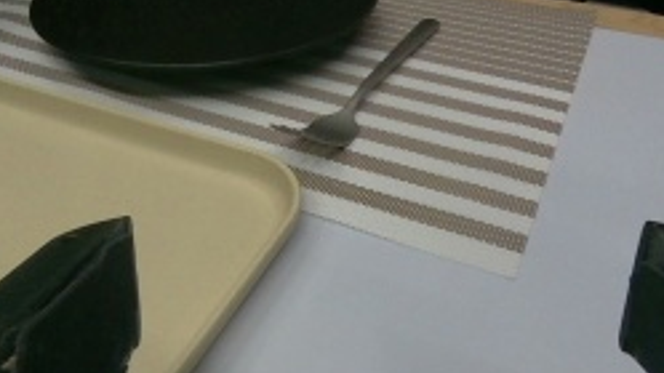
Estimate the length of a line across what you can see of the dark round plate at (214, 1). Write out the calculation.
Actual size ≈ 20.3 cm
Edges: (33, 2), (374, 2)
Size in pixels = 374 − 33 = 341 px
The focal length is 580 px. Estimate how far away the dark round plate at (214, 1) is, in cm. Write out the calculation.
Distance from the camera = focal length × actual size ÷ size in pixels = 580 × 20.3 ÷ 341 = 34.5 cm
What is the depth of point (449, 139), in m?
0.276
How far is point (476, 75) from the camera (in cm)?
32.3
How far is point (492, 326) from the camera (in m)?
0.193
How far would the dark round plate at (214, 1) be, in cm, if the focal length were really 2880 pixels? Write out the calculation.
Distance from the camera = focal length × actual size ÷ size in pixels = 2880 × 20.3 ÷ 341 = 171.4 cm
